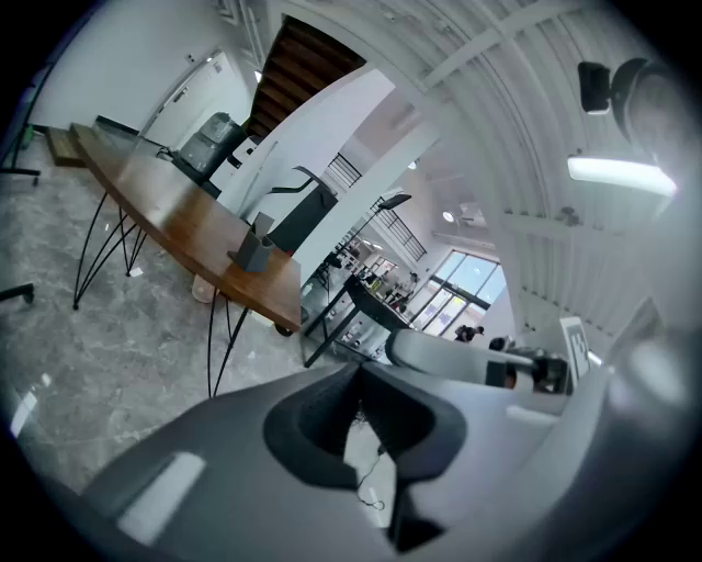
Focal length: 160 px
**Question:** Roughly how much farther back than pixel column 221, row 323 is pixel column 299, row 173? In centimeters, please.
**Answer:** 49

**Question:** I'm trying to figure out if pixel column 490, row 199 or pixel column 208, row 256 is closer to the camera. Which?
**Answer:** pixel column 208, row 256

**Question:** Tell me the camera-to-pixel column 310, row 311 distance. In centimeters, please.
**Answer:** 163

